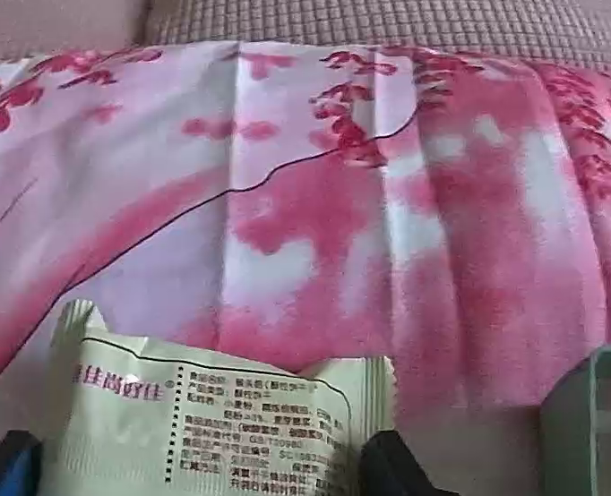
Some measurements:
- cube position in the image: not in the image
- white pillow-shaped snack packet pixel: 214,475
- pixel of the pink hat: no pink hat visible
